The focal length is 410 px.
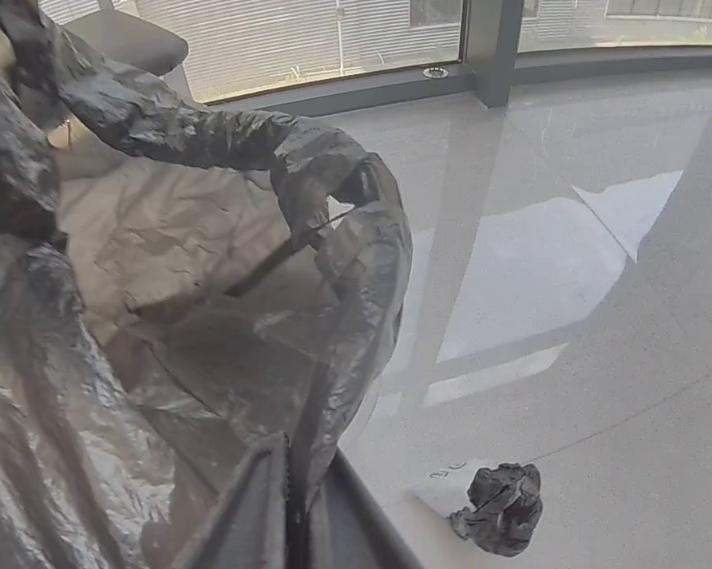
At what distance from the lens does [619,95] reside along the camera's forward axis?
108.9cm

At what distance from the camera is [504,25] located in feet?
2.810

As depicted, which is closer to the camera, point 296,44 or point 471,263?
point 471,263

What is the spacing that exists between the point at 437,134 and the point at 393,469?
2.492 ft

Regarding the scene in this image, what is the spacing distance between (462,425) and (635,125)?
97.5 cm

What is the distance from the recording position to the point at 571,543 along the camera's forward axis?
465 millimetres

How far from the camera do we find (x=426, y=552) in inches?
18.51

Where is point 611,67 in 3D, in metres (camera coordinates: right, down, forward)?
(0.849, -0.657, 1.122)

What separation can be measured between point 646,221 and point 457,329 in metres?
0.505

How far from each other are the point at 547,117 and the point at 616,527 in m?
0.938

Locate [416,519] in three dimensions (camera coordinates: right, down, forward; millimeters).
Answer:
(81, 294, 494)

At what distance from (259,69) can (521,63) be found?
75.1 cm

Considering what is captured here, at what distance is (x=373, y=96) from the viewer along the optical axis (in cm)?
101.5

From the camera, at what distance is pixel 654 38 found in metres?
1.176

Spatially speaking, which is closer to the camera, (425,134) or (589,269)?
(589,269)

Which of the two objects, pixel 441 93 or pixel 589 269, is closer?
pixel 589 269

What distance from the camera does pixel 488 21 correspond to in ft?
2.902

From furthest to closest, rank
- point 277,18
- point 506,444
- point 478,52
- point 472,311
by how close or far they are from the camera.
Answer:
point 478,52, point 277,18, point 472,311, point 506,444

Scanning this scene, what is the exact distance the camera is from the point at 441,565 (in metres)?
0.461

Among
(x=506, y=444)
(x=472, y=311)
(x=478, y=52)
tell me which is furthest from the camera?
(x=478, y=52)

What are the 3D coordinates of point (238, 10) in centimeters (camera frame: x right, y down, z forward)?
(-26.7, -64.9, 82.1)

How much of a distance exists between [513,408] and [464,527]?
18.7cm

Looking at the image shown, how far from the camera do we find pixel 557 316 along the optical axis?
0.662m
